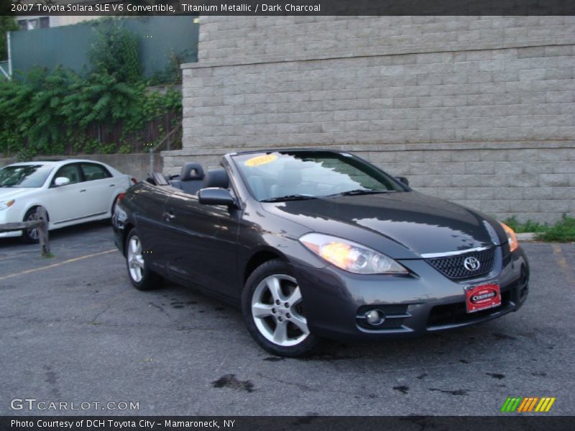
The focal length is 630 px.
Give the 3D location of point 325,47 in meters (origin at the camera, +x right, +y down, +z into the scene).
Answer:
(0.74, -3.21, 11.99)

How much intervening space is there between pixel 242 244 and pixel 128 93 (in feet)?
38.9

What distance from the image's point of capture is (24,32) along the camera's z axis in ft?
59.4

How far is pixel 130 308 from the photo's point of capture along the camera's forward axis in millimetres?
6074

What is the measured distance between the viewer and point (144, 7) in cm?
1873

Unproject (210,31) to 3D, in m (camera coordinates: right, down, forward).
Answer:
(-1.57, -3.75, 12.74)

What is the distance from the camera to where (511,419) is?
339 centimetres

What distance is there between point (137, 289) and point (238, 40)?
7197mm

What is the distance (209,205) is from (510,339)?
8.61 feet

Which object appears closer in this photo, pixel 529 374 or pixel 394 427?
pixel 394 427

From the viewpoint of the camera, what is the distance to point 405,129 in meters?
11.4

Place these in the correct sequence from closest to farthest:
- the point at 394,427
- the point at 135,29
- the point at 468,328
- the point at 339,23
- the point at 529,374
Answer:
the point at 394,427, the point at 529,374, the point at 468,328, the point at 339,23, the point at 135,29

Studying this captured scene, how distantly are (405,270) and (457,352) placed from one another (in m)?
0.90

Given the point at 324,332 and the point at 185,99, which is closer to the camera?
the point at 324,332

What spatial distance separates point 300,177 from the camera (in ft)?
17.6

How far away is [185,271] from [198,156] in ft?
23.1

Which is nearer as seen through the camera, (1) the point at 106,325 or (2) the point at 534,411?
(2) the point at 534,411

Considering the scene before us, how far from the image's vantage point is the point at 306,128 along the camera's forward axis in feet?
39.3

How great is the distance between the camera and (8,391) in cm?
405

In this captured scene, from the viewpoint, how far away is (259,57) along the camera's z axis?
40.1ft

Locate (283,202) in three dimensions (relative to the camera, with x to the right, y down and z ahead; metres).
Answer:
(-0.03, -0.10, 4.90)

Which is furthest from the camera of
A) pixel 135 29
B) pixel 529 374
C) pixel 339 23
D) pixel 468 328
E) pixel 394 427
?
pixel 135 29

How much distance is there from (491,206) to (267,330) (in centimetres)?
703
